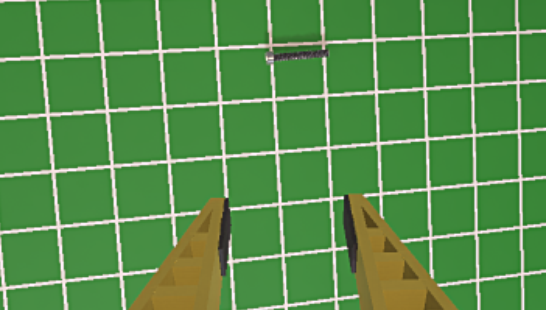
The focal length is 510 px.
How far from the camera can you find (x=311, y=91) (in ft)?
0.797

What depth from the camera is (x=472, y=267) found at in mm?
271

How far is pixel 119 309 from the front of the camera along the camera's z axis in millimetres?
248

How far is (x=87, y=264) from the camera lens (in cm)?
24.2

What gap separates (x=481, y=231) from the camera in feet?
0.881

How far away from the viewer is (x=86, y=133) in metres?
0.232

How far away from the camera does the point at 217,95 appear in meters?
0.237
